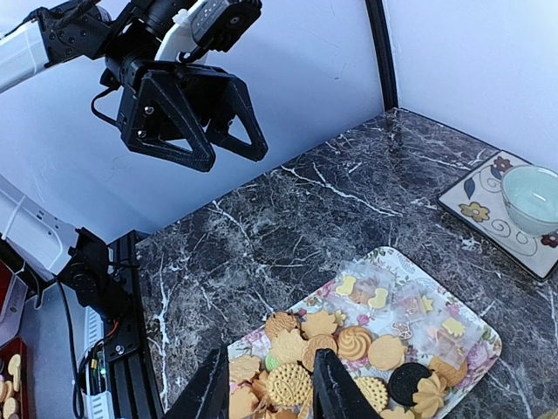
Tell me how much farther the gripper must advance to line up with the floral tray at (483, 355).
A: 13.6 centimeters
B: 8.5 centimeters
B
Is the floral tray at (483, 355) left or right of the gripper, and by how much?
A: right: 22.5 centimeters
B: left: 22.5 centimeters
A
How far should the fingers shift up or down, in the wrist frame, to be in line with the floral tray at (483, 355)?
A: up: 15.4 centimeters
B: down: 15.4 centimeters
B
